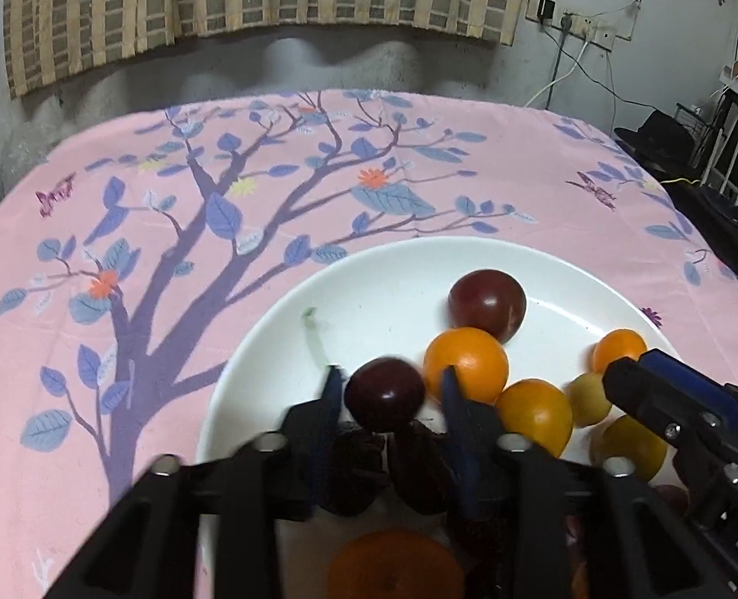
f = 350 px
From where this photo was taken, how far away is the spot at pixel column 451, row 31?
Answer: around 591 mm
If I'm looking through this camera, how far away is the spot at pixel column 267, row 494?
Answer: around 64 mm
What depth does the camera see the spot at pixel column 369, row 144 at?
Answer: around 330 mm
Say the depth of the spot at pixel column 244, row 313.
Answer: around 196 mm
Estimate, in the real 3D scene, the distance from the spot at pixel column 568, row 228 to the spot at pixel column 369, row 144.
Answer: around 209 mm
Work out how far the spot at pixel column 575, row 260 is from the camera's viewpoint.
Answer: around 246 mm
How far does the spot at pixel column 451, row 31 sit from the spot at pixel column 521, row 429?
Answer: around 801 mm
